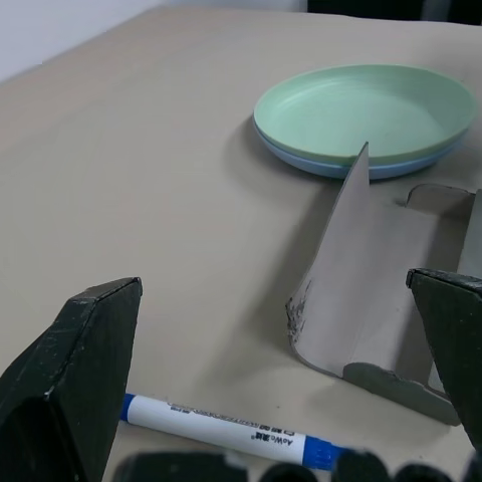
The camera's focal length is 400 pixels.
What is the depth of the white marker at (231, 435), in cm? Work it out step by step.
True span ≈ 1.3 cm
Edges: (229, 448), (236, 419)
Span in the image = √((236 − 229)² + (448 − 419)²) = 30 px
Depth = focal length × true span ÷ span in the image = 400 × 1.3 ÷ 30 = 17.3 cm
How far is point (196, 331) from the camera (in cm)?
23.0
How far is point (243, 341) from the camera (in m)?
0.222
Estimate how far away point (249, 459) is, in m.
0.177
